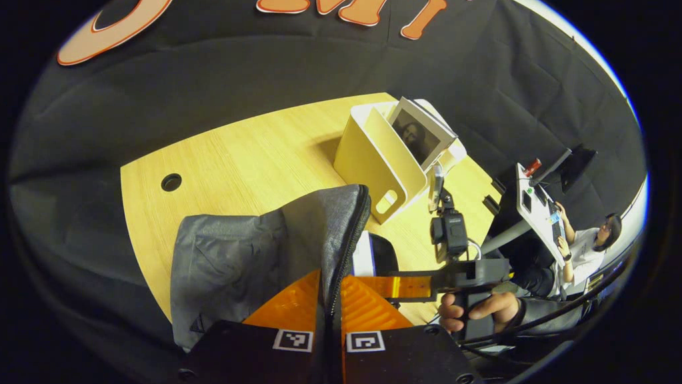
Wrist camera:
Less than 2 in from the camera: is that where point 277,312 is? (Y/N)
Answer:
N
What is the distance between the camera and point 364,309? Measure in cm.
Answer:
about 9.3 cm
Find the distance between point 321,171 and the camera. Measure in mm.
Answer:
about 532 mm
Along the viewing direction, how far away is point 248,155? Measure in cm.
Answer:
about 49.7 cm
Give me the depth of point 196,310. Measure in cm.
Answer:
about 23.2 cm
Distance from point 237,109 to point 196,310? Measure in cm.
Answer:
about 55.4 cm
